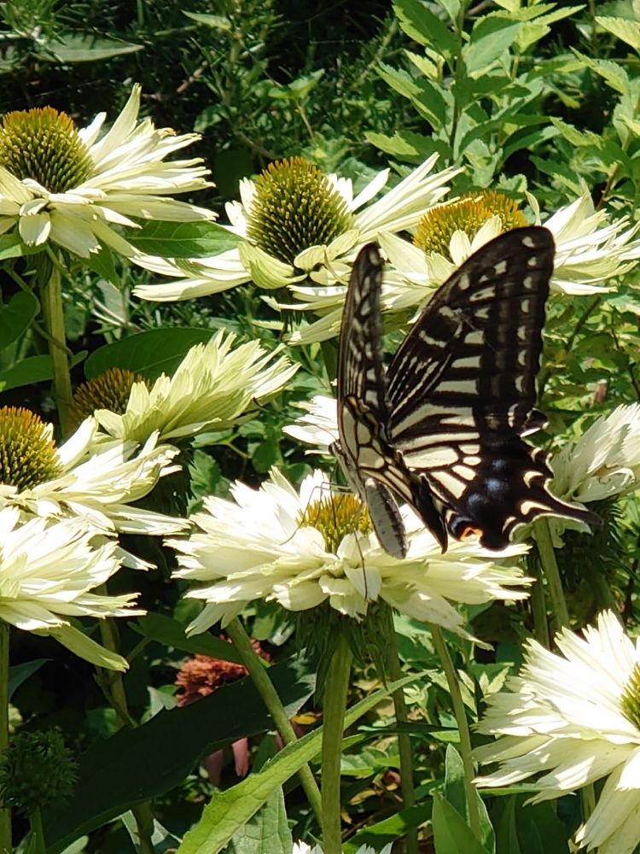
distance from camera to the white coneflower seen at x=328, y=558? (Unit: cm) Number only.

44.3

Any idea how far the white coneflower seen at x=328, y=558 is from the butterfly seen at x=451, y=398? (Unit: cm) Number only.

5.6

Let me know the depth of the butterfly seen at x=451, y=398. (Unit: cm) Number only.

47.5

